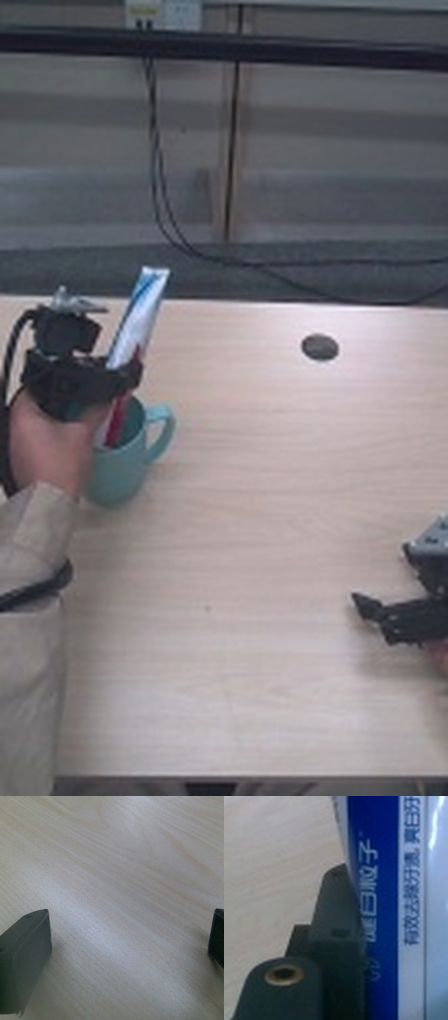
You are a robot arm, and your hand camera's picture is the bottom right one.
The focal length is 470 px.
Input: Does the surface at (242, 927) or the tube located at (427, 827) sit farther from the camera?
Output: surface at (242, 927)
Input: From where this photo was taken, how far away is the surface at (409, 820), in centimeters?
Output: 7.5
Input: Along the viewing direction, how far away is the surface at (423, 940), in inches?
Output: 3.1
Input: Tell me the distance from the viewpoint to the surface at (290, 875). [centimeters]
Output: 25.2
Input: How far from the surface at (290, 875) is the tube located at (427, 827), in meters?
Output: 0.181
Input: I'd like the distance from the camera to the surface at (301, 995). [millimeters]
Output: 69
